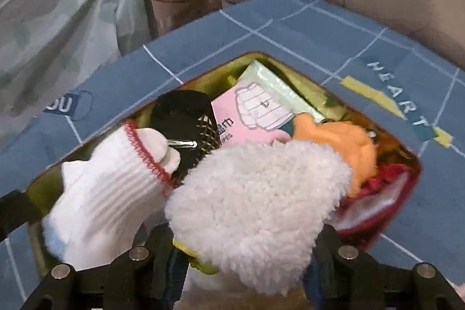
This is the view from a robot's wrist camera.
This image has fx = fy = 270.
Set the gripper width for the fluffy white plush @ column 253, row 207: how wide is it? Tell me briefly.
Around 49mm across.
Work out how far the fluffy white plush @ column 253, row 207 is from the camera's viewpoint. Tell me briefly.
About 84mm.
